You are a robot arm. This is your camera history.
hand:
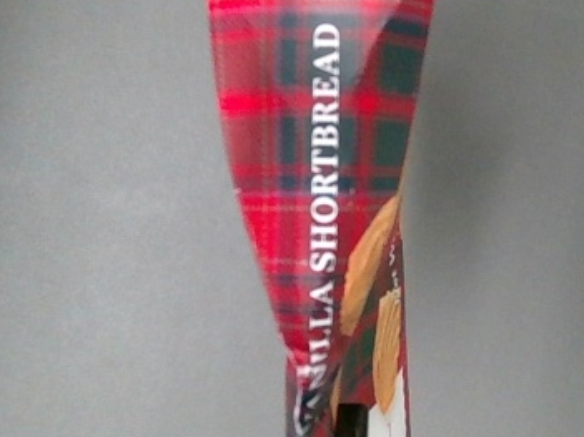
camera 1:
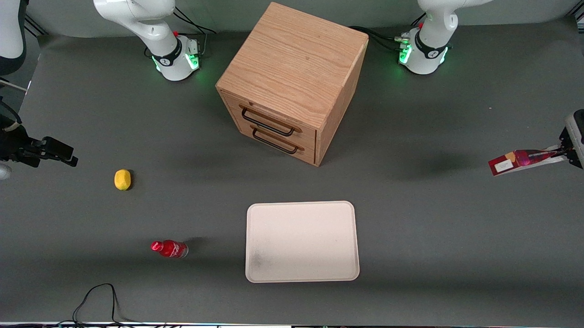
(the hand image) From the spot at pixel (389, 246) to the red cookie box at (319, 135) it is 5.4 cm.
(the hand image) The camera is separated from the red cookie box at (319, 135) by 11.0 cm.
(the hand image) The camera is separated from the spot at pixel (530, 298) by 53.0 cm.
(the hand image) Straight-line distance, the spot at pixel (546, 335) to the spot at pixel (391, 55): 49.2 cm.
